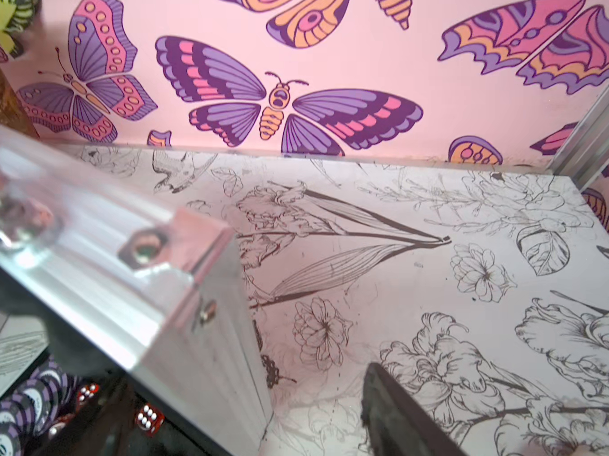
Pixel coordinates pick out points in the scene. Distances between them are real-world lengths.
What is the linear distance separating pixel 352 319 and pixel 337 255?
0.071 m

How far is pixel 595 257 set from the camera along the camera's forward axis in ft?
1.245

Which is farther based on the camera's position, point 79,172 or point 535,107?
point 535,107

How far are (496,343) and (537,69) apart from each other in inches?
11.97

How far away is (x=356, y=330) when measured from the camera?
1.012 feet

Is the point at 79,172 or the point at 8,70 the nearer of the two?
the point at 79,172

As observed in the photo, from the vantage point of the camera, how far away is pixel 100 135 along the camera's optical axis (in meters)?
0.494

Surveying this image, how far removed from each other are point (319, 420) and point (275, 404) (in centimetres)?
3.7

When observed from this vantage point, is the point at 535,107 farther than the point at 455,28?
Yes

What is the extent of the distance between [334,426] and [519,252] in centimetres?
26.7

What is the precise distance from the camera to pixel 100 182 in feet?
0.233

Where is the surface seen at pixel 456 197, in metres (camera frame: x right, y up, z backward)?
(0.186, 0.038, -0.425)

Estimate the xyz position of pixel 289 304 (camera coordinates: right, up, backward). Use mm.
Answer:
(-18, -73, -319)

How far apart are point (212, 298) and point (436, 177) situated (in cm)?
43.6

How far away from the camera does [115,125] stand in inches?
18.85

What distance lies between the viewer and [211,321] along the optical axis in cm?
7.1

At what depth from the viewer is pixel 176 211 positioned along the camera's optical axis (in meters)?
0.068

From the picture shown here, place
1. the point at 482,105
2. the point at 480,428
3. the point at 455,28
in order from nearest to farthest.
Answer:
the point at 480,428
the point at 455,28
the point at 482,105

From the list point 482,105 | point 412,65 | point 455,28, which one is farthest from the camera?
point 482,105

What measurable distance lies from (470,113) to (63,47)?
596 mm

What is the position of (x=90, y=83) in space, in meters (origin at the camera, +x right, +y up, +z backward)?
(-0.349, 0.220, -0.426)

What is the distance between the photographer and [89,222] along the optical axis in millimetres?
63

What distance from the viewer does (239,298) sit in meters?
0.084
